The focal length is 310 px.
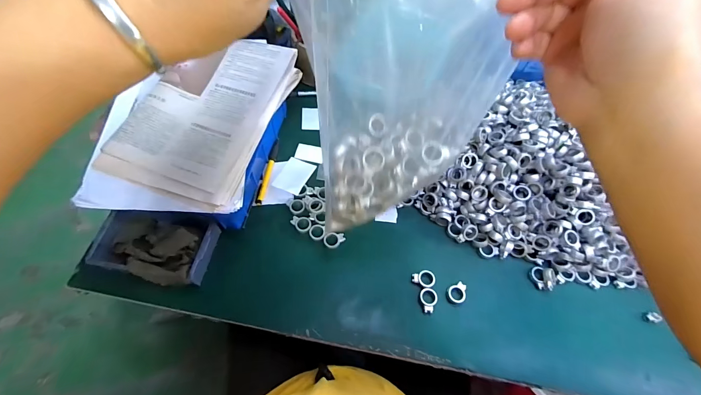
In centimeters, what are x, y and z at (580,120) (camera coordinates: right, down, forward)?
(13.0, -4.4, 17.6)

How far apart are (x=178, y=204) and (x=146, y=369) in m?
0.98

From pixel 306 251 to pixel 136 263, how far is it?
235 mm

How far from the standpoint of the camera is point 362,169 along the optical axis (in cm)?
34.6

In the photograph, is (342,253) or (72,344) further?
(72,344)

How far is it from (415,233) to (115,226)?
0.45 metres

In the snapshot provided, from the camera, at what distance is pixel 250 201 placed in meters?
0.51

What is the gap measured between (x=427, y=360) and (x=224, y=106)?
18.65 inches

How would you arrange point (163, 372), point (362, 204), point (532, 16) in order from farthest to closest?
point (163, 372) → point (362, 204) → point (532, 16)

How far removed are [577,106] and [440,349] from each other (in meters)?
0.37

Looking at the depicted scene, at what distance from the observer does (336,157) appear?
0.35 meters

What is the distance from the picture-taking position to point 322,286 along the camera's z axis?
1.560ft

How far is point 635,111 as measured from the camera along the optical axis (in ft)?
0.50

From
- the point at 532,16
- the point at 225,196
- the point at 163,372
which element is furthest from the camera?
the point at 163,372

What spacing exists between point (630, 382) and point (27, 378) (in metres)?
1.84

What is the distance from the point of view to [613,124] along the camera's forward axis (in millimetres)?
160

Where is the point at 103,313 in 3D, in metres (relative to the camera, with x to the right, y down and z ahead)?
(-0.891, 0.417, 1.107)

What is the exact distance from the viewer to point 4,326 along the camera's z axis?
113.7cm

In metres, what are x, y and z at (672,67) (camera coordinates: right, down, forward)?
(0.141, -0.057, 0.136)

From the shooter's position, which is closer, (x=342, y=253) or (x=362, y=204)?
(x=362, y=204)

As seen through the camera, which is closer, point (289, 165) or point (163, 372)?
point (289, 165)

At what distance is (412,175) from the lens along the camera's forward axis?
1.140 feet

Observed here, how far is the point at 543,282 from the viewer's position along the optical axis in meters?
0.48
